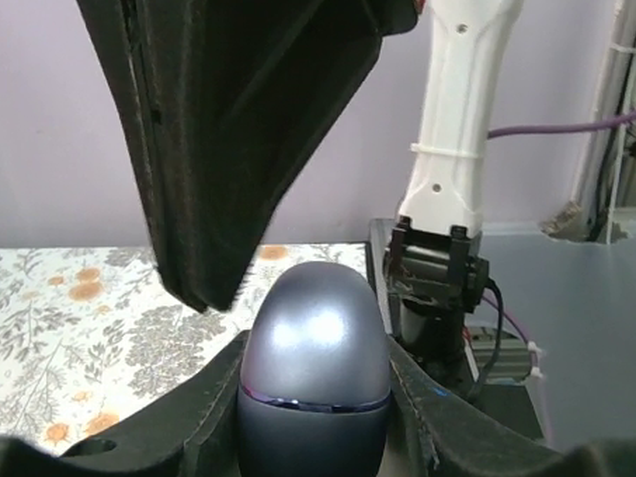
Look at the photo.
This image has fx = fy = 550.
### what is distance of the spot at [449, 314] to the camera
49.4 cm

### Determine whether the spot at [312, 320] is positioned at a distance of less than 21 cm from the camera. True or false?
True

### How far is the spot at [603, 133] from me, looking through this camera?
70.3 cm

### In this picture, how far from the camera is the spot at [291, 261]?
72.0 cm

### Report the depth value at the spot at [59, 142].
75.1 cm

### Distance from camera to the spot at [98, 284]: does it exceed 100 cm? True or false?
False

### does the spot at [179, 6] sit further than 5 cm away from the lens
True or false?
True

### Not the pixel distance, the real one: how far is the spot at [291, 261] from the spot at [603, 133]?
42.9 cm

